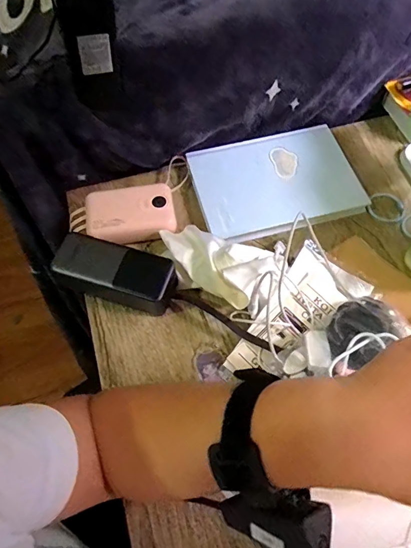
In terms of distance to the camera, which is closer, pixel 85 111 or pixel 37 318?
pixel 85 111

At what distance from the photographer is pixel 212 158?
0.529 m

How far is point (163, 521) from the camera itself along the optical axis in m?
0.362

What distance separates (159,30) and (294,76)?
0.172 meters

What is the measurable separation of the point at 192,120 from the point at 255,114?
0.084m

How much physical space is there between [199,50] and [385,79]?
286 millimetres

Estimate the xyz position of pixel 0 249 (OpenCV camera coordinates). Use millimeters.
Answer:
(-672, -81, 1280)

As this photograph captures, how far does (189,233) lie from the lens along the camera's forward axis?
18.58 inches

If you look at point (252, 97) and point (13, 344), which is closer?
point (252, 97)

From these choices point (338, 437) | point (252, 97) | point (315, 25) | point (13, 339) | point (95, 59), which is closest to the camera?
point (338, 437)

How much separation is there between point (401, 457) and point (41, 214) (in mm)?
530

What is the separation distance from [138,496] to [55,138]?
407 mm

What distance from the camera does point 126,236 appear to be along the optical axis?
47.5 centimetres

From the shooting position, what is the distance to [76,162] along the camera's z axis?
0.514m

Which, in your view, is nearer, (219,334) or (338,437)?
(338,437)

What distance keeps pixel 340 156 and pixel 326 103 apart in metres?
0.077

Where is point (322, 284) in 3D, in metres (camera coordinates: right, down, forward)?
(0.134, 0.012, 0.444)

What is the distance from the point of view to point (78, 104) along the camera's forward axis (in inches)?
17.90

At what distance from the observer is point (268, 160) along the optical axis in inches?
20.73

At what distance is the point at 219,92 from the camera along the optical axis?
482 mm

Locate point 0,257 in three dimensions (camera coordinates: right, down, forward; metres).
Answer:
(-0.669, -0.055, 1.274)

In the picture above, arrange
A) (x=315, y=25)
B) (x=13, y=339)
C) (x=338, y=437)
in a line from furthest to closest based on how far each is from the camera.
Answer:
(x=13, y=339), (x=315, y=25), (x=338, y=437)

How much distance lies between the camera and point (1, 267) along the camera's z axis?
126.6cm
